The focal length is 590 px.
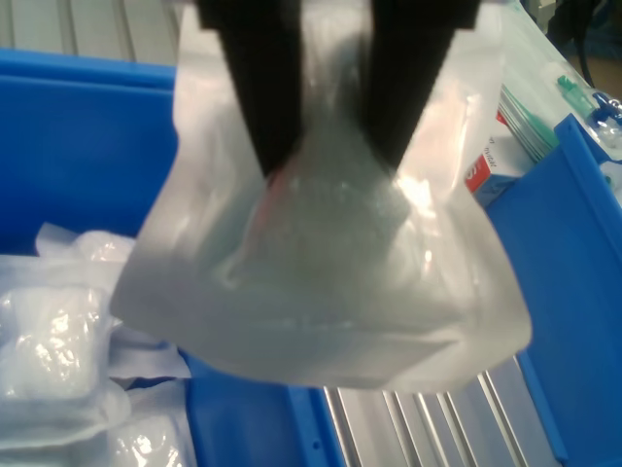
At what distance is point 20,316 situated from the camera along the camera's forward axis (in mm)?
235

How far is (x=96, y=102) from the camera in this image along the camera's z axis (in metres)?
0.26

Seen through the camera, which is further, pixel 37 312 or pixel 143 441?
pixel 143 441

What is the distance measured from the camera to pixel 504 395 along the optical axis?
413 mm

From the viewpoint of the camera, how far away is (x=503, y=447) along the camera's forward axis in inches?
15.33

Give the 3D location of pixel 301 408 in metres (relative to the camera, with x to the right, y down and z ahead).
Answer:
(-0.003, 0.064, 0.211)

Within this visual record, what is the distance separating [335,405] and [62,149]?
206 millimetres

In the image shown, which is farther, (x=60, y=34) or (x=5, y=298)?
(x=60, y=34)

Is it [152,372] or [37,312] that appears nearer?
[37,312]

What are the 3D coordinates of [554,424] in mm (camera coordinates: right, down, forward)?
(165, 134, 407)

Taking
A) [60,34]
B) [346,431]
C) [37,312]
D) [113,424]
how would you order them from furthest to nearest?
[60,34], [346,431], [113,424], [37,312]

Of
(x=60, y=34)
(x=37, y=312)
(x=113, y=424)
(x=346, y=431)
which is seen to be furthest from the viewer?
(x=60, y=34)

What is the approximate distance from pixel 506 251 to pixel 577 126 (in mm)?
107

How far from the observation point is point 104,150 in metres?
0.28

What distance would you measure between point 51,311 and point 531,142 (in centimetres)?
37.3

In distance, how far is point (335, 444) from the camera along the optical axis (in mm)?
211

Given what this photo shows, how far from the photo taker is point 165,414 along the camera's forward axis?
0.29 metres

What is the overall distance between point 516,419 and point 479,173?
0.18 m

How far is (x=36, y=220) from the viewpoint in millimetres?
304

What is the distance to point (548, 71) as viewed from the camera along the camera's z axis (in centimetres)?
42.2

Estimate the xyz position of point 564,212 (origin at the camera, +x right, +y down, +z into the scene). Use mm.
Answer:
(172, -10, 407)

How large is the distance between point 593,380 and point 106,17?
42.1 centimetres

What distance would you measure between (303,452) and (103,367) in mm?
98
